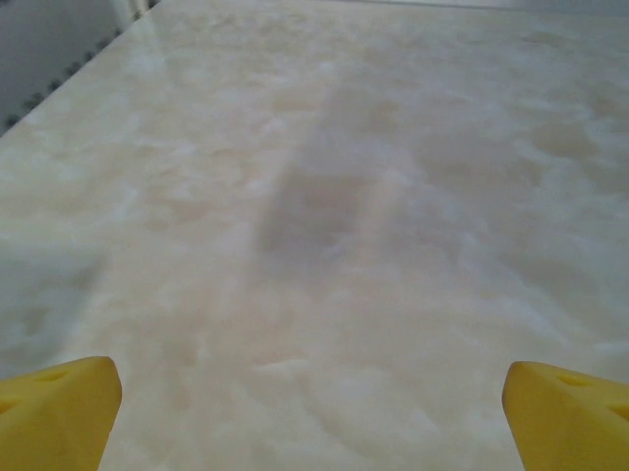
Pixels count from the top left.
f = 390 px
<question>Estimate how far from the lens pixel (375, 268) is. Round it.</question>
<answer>It's 18 centimeters away.</answer>
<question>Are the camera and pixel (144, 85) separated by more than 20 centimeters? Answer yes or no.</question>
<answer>Yes</answer>
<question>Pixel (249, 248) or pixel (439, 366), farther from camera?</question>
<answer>Pixel (249, 248) is further.</answer>
